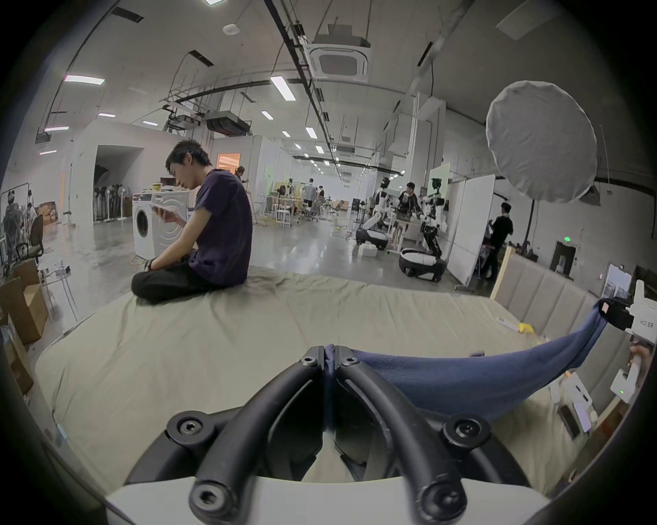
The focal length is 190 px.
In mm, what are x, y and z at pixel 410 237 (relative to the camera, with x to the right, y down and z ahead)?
(2177, -695, 4882)

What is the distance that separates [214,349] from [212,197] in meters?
0.510

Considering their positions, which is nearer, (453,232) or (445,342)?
(445,342)

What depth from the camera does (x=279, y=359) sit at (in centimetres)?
46.3

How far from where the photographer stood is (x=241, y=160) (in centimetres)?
602.6

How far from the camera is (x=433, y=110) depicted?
299.2 cm

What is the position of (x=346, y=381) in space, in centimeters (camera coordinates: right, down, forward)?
(0.8, 5.4, 7.8)

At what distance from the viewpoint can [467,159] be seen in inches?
206.35

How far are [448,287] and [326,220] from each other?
4.758 metres

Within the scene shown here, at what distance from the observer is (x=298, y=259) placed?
2946 millimetres

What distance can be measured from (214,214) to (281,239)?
3339 millimetres

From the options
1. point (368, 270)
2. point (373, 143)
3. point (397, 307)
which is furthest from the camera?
point (373, 143)

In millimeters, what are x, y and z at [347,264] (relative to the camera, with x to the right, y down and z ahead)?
(290, 10, 3005)

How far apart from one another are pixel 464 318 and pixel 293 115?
25.442ft

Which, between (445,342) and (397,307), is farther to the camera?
(397,307)

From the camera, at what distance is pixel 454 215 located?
3.195 m

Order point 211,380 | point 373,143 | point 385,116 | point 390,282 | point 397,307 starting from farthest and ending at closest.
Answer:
point 373,143 → point 385,116 → point 390,282 → point 397,307 → point 211,380

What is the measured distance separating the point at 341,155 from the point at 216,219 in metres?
7.369

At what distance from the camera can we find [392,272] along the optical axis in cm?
285.3

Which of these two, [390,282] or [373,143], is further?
[373,143]

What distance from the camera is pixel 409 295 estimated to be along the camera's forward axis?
37.96 inches

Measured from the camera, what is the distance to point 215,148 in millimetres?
5877

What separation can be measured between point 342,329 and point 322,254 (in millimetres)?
2697
